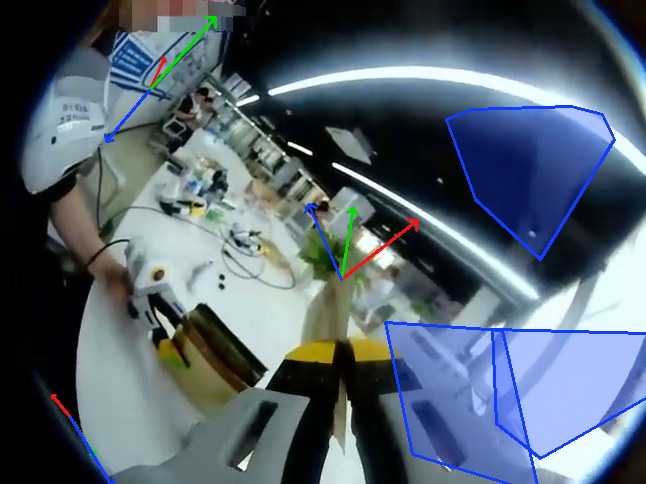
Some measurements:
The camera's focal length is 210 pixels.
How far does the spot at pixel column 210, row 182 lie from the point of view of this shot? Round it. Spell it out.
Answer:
eighty-three centimetres
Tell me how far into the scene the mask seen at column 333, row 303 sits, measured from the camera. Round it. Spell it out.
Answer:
twelve centimetres
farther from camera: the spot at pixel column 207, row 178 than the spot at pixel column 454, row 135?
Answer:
nope
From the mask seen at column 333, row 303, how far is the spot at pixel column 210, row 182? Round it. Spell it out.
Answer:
ninety-eight centimetres
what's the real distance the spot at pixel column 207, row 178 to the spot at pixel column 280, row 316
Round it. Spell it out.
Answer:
sixty-eight centimetres
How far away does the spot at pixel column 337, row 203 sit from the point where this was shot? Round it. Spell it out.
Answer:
five hundred eighty-three centimetres
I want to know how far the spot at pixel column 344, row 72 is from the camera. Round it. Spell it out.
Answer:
two hundred one centimetres
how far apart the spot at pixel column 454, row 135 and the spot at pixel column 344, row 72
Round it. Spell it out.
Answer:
one hundred fifty-seven centimetres
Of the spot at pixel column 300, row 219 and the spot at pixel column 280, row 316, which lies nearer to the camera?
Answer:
the spot at pixel column 280, row 316
